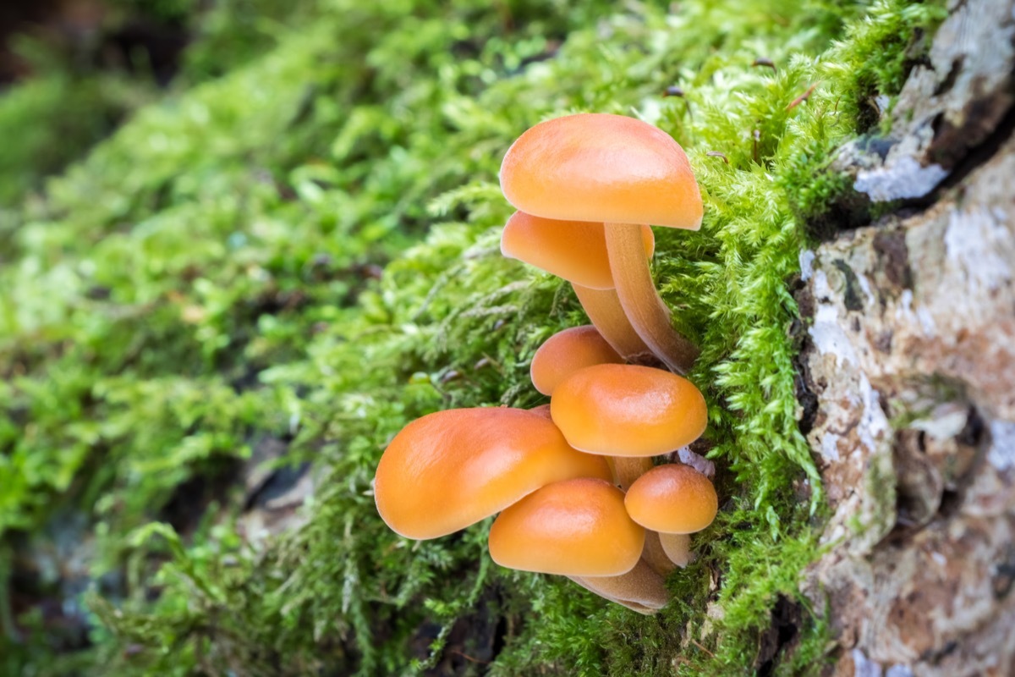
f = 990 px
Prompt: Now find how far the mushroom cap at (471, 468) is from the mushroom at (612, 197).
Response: roughly 0.055 metres

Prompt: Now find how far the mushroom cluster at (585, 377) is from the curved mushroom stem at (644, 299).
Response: roughly 0.026 metres

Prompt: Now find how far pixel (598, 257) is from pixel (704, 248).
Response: roughly 0.040 metres

